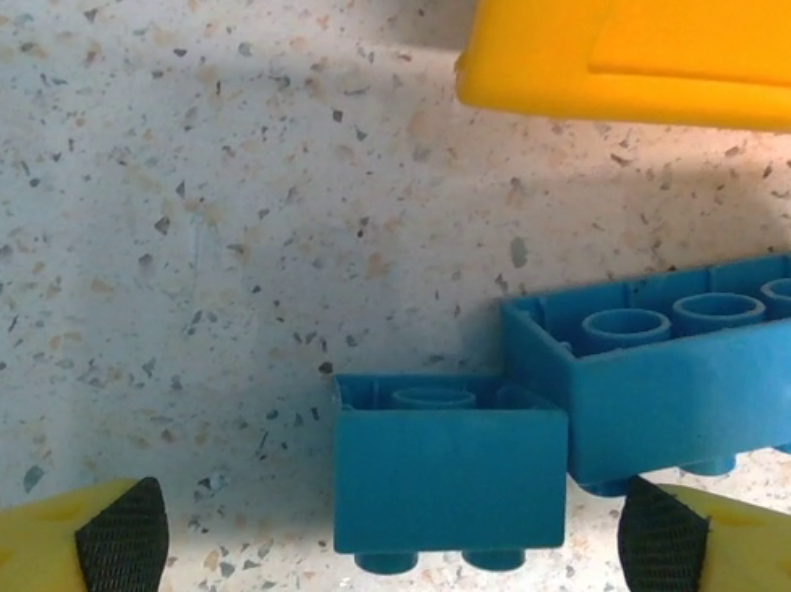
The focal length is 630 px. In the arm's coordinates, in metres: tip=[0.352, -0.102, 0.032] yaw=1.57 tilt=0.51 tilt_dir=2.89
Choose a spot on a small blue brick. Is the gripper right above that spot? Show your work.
Small blue brick: pixel (450, 482)
Where the gripper would land: (393, 515)
Offset right in the picture ≈ 0.006 m
Offset up in the picture ≈ 0.007 m
Picture right, in the arm's axes = (cos(yaw), sin(yaw)) = (cos(1.57), sin(1.57)) = (0.001, 1.000)
Picture up, in the arm's axes = (-sin(yaw), cos(yaw)) = (-1.000, 0.001)
Move = offset right · picture right + offset up · picture up = 0.006 · (0.001, 1.000) + 0.007 · (-1.000, 0.001) = (-0.007, 0.006) m
Target = tip + move = (0.352, -0.102) + (-0.007, 0.006) = (0.345, -0.096) m
Length of the move = √((-0.007)² + 0.006²) = 0.009 m
Lined up (within 0.02 m)? 0.009 < 0.02, so yes
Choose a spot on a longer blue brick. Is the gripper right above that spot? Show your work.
Longer blue brick: pixel (707, 374)
Where the gripper would land: (393, 515)
Offset right in the picture ≈ 0.043 m
Offset up in the picture ≈ 0.021 m
Picture right, in the arm's axes = (cos(yaw), sin(yaw)) = (cos(1.57), sin(1.57)) = (0.001, 1.000)
Picture up, in the arm's axes = (-sin(yaw), cos(yaw)) = (-1.000, 0.001)
Move = offset right · picture right + offset up · picture up = 0.043 · (0.001, 1.000) + 0.021 · (-1.000, 0.001) = (-0.021, 0.043) m
Target = tip + move = (0.352, -0.102) + (-0.021, 0.043) = (0.331, -0.059) m
Length of the move = √((-0.021)² + 0.043²) = 0.048 m
Lined up (within 0.02 m)? 0.048 ≥ 0.02, so no
